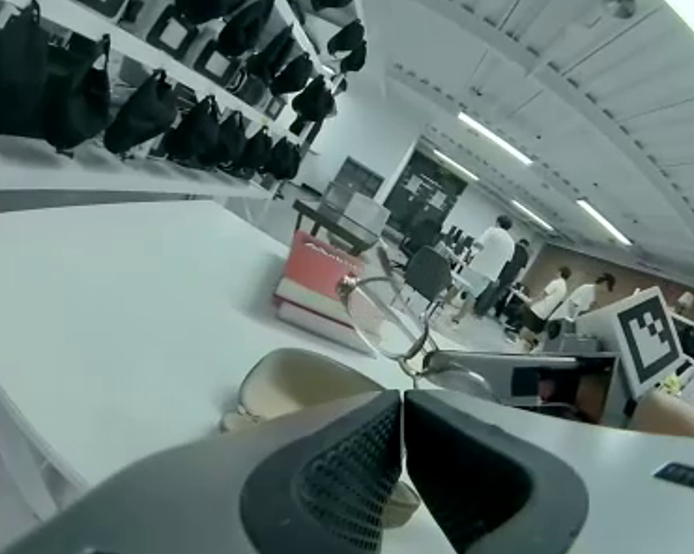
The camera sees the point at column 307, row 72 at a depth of 1.17 meters.
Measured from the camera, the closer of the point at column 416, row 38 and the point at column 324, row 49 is the point at column 324, row 49.
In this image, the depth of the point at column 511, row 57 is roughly 1.76 meters.
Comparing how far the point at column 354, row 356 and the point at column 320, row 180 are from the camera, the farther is the point at column 320, row 180.
